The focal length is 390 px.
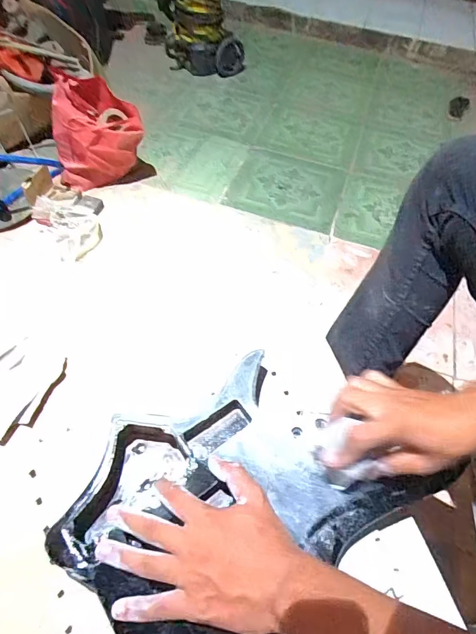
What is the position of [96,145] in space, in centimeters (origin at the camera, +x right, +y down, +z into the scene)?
(-42.3, -51.2, 116.4)

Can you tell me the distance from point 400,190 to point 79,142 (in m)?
1.100

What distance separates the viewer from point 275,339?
3.472ft

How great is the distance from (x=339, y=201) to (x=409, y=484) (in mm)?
1113

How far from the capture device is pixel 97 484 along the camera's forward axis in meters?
0.383

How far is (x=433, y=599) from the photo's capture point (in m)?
0.376

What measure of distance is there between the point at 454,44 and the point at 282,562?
2.559 m

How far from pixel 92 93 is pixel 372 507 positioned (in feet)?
4.192

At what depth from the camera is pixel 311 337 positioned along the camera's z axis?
1.060m

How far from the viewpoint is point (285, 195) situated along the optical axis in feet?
4.448

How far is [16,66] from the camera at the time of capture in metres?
1.178

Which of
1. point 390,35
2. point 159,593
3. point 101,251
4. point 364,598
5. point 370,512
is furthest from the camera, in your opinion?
point 390,35

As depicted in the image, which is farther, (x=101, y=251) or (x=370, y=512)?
(x=101, y=251)

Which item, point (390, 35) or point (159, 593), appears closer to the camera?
point (159, 593)

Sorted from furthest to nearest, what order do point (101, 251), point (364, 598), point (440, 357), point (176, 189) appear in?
point (176, 189)
point (101, 251)
point (440, 357)
point (364, 598)

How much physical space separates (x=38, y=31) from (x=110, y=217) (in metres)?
0.971

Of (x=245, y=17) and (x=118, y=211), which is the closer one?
(x=118, y=211)

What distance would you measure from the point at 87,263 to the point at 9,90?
23.71 inches

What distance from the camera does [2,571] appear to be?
375 mm

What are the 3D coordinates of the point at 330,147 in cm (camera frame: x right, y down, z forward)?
(37.1, -68.5, 156.8)

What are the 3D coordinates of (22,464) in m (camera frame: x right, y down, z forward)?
(-0.237, 0.162, 0.427)

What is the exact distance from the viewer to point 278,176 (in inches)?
55.76

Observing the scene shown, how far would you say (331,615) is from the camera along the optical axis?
0.873 feet
